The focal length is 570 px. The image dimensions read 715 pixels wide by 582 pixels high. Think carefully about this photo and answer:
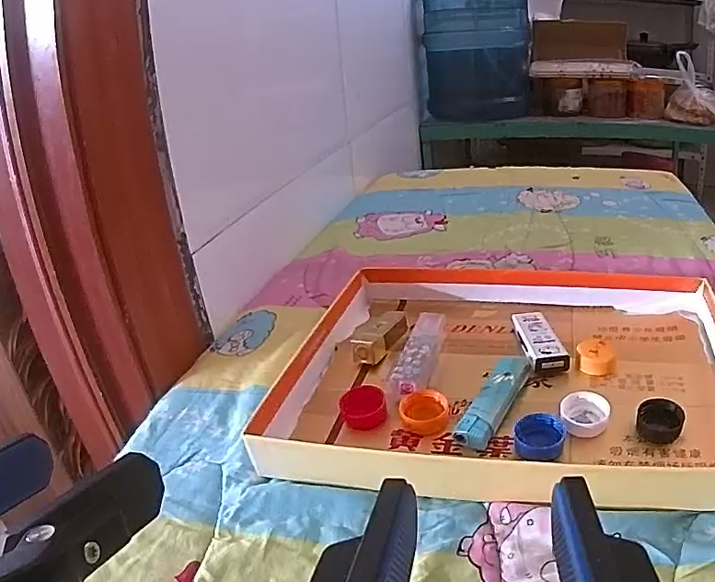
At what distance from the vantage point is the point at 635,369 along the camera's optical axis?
0.353 meters

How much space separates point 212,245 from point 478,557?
371 millimetres

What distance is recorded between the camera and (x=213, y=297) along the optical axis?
0.515 meters

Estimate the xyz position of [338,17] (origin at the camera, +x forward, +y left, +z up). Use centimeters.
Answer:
(78.4, 4.7, 40.9)

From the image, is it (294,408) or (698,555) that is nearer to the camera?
(698,555)

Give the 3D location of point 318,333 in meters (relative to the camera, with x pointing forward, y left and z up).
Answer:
(0.422, 0.029, -0.031)

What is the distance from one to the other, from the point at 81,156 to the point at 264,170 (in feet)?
0.853

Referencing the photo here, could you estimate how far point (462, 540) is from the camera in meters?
0.262

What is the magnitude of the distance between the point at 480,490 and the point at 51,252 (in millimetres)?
358

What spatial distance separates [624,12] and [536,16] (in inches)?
41.51

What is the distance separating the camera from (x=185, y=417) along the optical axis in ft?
1.307

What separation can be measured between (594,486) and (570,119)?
3.879 ft

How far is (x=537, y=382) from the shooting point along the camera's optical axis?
361 millimetres

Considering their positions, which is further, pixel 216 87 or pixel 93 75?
pixel 216 87

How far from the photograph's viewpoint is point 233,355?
0.467m

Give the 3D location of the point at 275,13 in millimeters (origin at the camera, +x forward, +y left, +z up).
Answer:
(602, 110, 322)

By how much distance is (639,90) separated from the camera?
47.13 inches

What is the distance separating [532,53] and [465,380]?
3.868 ft

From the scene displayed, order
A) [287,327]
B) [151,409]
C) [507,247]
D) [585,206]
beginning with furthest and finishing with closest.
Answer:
[585,206] > [507,247] > [287,327] > [151,409]

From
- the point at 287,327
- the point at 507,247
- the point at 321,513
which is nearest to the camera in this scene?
the point at 321,513

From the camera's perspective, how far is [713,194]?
7.220ft

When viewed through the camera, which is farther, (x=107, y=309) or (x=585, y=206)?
(x=585, y=206)

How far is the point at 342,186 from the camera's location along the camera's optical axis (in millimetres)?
840
